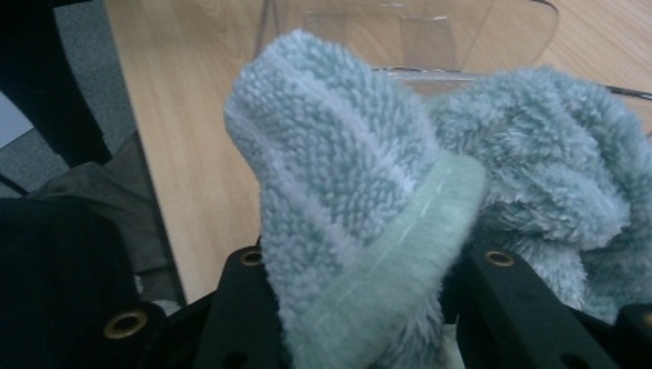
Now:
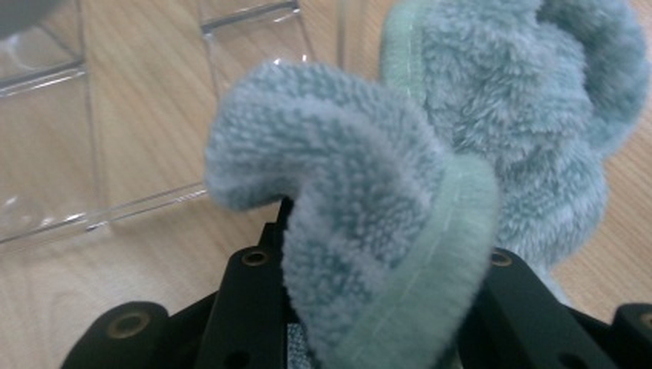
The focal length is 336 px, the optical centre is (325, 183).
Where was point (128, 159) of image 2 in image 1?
hidden
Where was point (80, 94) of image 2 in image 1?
hidden
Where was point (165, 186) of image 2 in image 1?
hidden
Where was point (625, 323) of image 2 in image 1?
on the gripper
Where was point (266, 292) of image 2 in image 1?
on the gripper
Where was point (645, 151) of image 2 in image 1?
out of view
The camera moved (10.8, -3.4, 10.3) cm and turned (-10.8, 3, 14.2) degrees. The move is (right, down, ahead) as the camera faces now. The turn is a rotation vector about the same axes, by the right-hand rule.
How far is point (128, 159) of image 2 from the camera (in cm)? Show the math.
Same point in image 1: hidden, so can't triangulate
Estimated depth ≈ 13.8 cm
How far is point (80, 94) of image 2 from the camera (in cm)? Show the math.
Same point in image 1: hidden, so can't triangulate
Estimated depth ≈ 14.8 cm
